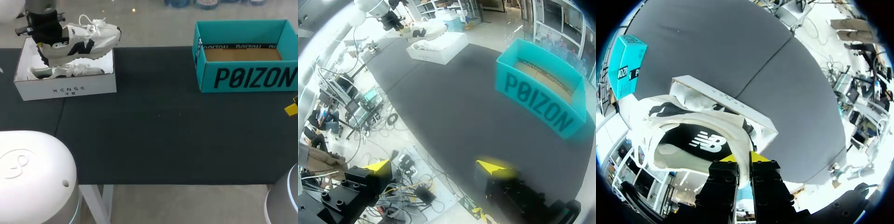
Determine the distance from the spot at (358,71) to the spot at (525,147). Measure in cm. Round it. Format: JSON

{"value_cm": 542}

Given the spot at (470,170) and the spot at (356,99), return the one closer to the camera. Format: JSON

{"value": "spot at (470,170)"}

Determine the distance from the spot at (391,191) to the spot at (470,170). Measure in cm. Round it. Format: JSON

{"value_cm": 99}

The spot at (391,191) or the spot at (358,71): which one is farther away from the camera? Format: JSON

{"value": "spot at (358,71)"}

Need the farther of the spot at (525,147) and the spot at (351,77) from the camera. Format: JSON

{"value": "spot at (351,77)"}

If I'm looking through this camera, how far away is the spot at (499,100)? Measure in cm. Round it. Format: JSON

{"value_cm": 46}

How much distance lies between the spot at (356,99) and the spot at (351,77), point to point? Measure in cm. Round it. Format: JSON

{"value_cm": 266}

